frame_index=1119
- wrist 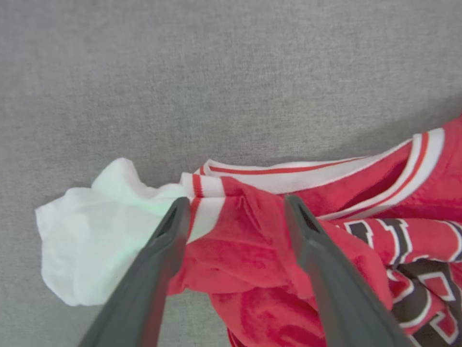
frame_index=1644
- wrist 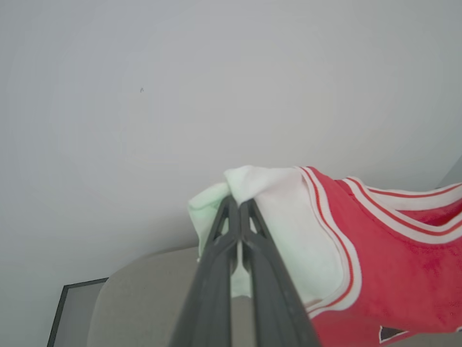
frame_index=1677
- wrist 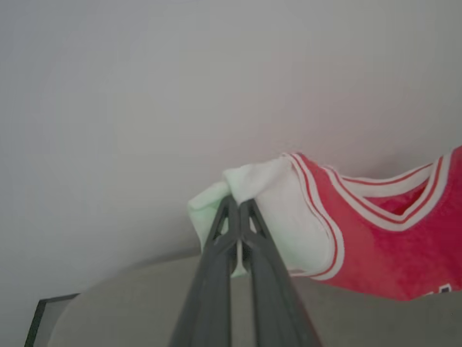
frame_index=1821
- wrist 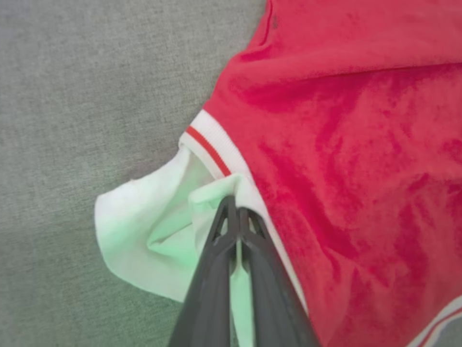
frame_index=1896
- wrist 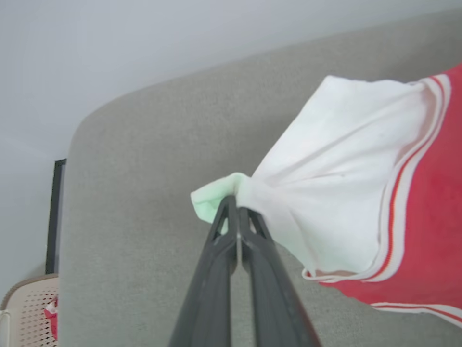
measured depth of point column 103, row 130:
13 in
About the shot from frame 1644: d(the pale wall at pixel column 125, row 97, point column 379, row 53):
18 in
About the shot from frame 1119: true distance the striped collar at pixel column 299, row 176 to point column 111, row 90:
6 in
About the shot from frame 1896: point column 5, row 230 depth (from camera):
24 in
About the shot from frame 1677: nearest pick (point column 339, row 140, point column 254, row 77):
Point column 254, row 77
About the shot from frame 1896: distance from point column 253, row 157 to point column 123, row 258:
7 in
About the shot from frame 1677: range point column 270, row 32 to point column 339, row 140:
8 in
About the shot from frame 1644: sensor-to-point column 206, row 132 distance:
18 in
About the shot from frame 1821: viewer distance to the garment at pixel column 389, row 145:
5 in
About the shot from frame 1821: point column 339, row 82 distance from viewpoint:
5 in
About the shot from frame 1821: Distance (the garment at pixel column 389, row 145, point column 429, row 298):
3 in
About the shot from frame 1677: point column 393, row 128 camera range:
14 in
